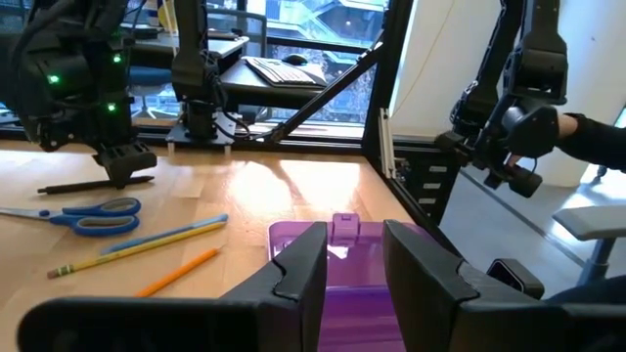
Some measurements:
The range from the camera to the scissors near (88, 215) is 15.7 in.
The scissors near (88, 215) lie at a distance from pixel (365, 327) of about 14.3 in.
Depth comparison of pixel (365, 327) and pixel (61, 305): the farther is pixel (365, 327).
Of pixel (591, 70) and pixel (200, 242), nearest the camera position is pixel (200, 242).
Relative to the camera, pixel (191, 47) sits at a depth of 22.0 in.
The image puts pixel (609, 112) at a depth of 95.5 in.
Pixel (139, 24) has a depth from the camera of 42.0 in.
